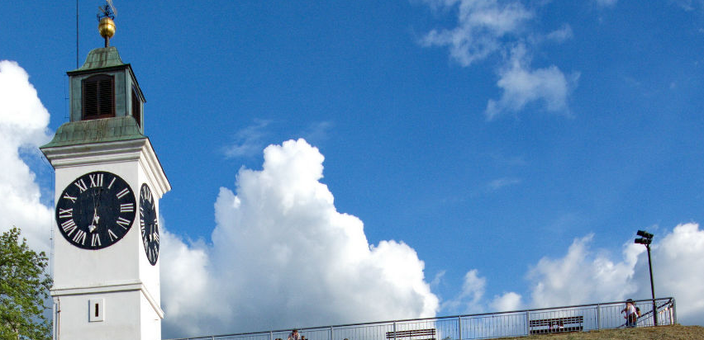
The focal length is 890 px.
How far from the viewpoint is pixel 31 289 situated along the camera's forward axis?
33753 millimetres

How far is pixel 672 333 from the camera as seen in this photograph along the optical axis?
21.3 m

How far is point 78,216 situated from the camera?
25453 mm

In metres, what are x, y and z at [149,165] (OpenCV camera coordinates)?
(-6.04, -0.12, 26.73)

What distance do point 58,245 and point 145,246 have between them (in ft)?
8.05

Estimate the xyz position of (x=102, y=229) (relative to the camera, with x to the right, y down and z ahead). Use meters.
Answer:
(-7.05, 1.71, 25.21)

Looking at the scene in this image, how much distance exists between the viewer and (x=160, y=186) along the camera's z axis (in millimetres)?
28363

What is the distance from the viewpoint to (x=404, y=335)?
2371cm

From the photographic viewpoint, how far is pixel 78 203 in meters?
25.6

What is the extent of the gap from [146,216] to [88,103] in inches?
160

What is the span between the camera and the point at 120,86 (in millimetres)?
27005

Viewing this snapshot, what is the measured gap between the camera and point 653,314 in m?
23.1

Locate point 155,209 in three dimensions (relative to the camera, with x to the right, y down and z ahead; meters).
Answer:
(-6.04, 1.22, 27.41)

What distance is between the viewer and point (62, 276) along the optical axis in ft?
81.9

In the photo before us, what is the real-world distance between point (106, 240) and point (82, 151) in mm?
2787
